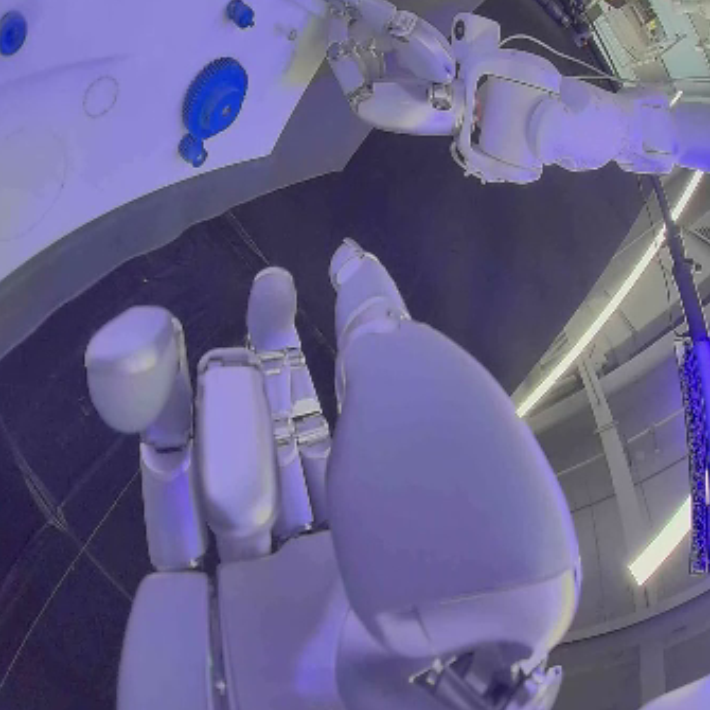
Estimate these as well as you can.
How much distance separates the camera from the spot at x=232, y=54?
About 16.8 centimetres.
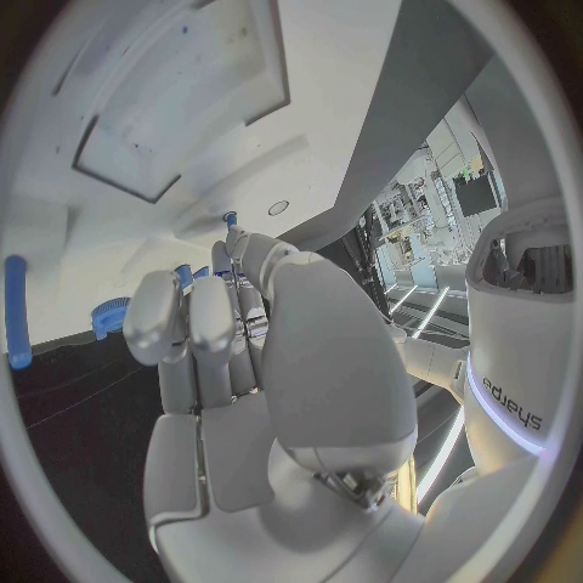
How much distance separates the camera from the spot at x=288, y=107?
About 6.3 centimetres.
